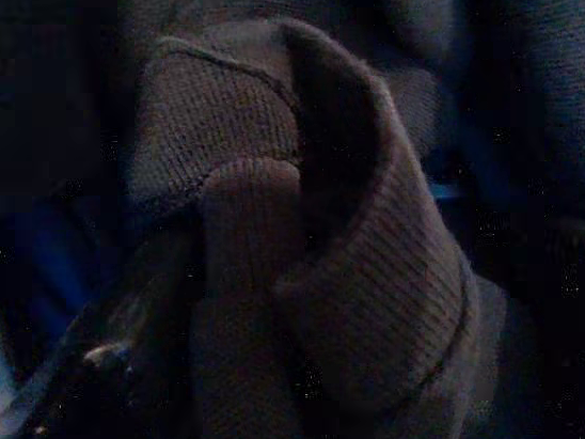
**Distance of the brown ribbed garment at 316,276 from the lens? A rough figure will do. Tell me briefly.**
Approximately 0.06 m.

**What's the difference between how far the surface at 509,237 is and how far the surface at 151,427 is from the camera? A rough figure will do. Answer in a sentence.**
It's 0.03 m farther away.

**Check: the surface at 442,15 nearer than 0.053 m to camera?**
No

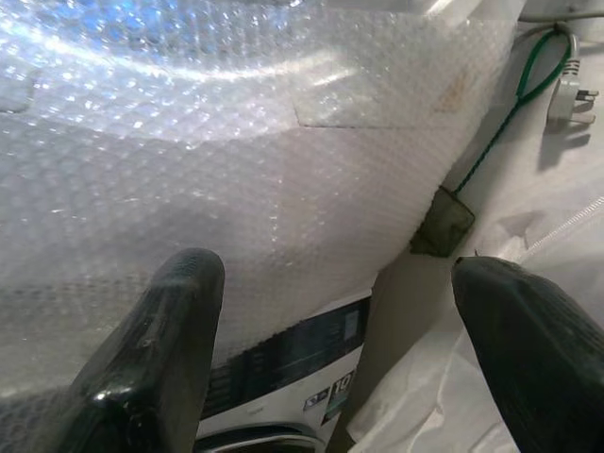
**Distance of the surface at 333,369 from the lens? A rough figure will do. Tell me briefly.**
Approximately 0.51 m.

**Check: the bubble wrap at 236,171 nearer than 0.6 m to camera?**
Yes

